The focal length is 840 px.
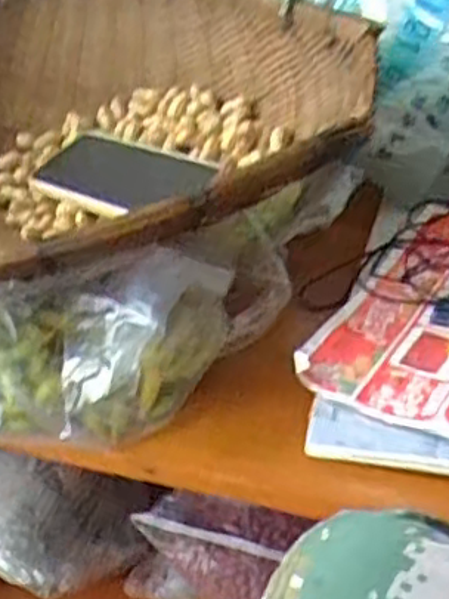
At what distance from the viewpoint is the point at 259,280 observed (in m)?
0.671

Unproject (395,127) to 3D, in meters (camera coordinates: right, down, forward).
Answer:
(0.153, -0.153, 0.785)

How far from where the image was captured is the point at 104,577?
792 millimetres

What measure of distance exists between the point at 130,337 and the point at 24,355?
0.255 feet

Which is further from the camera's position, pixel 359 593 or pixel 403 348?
pixel 403 348

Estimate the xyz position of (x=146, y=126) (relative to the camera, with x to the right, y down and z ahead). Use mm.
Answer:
(-72, -157, 787)

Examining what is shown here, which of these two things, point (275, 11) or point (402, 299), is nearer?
point (402, 299)

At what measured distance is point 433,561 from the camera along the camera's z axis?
41.0 centimetres

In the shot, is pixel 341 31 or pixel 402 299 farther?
pixel 341 31

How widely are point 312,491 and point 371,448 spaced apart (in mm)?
46

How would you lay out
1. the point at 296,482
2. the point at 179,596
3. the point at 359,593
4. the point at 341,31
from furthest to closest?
the point at 179,596 → the point at 341,31 → the point at 296,482 → the point at 359,593

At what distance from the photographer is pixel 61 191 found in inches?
27.19

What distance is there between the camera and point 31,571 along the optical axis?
28.72 inches

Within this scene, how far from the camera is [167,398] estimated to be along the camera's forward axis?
58.1 centimetres

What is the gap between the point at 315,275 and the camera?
70.9cm

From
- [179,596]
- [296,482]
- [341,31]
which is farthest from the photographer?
[179,596]

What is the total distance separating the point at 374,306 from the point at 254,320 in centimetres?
9.0

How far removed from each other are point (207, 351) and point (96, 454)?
0.374 ft

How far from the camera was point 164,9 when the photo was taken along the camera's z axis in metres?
0.833

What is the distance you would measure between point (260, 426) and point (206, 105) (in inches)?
13.01

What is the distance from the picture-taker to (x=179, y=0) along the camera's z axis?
32.74 inches

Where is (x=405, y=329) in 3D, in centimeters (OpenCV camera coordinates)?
(12.8, 2.1, 60.0)

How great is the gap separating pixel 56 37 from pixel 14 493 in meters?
0.446
